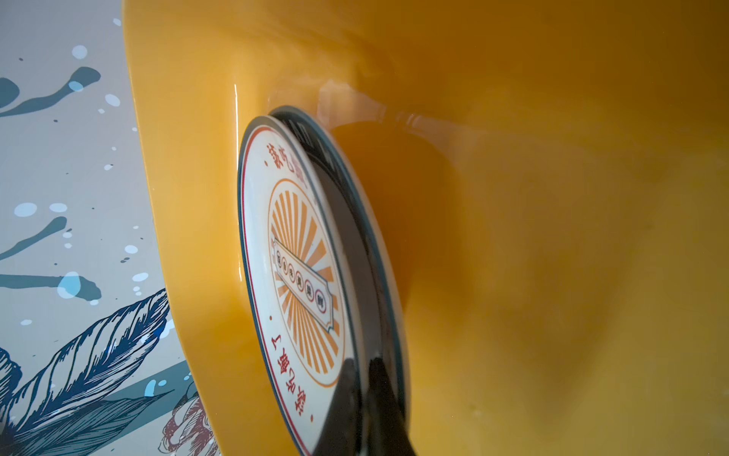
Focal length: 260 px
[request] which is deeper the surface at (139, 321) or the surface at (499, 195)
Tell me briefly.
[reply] The surface at (139, 321), I'd say.
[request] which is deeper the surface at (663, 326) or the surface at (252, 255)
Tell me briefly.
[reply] The surface at (252, 255), I'd say.
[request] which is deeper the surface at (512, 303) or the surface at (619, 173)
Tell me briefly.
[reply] The surface at (512, 303), I'd say.
